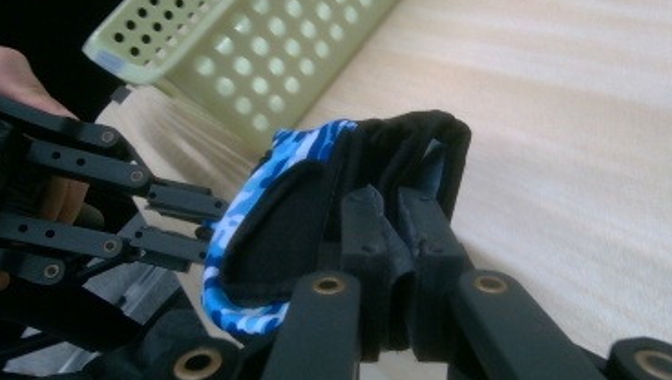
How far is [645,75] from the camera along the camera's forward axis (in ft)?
0.498

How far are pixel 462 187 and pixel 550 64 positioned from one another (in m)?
0.072

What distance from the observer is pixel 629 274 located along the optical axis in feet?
0.392

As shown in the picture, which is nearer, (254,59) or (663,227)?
(663,227)

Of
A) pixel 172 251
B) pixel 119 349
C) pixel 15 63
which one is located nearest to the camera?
pixel 172 251

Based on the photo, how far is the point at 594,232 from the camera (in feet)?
0.430

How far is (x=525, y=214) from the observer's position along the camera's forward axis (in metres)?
0.147

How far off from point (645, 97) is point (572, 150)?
33 mm

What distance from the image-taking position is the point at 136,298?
1.400 m

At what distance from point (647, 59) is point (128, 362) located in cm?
42.5

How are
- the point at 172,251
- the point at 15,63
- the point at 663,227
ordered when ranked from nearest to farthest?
1. the point at 663,227
2. the point at 172,251
3. the point at 15,63

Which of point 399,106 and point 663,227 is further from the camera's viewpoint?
point 399,106

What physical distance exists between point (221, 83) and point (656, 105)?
19.6cm

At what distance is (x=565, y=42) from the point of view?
0.594 feet

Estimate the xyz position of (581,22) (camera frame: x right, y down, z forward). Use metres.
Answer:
(0.115, -0.078, 0.182)

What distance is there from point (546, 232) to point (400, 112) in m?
0.103

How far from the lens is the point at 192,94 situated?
208mm

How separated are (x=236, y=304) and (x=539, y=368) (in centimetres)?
7.7

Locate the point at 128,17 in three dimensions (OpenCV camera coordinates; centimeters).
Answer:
(-18.1, -15.1, 35.2)

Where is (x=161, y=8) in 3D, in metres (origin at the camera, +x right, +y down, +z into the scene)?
(-0.157, -0.164, 0.363)

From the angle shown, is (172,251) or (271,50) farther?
(271,50)

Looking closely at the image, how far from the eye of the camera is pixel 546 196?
0.481 feet

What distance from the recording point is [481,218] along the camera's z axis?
0.156m
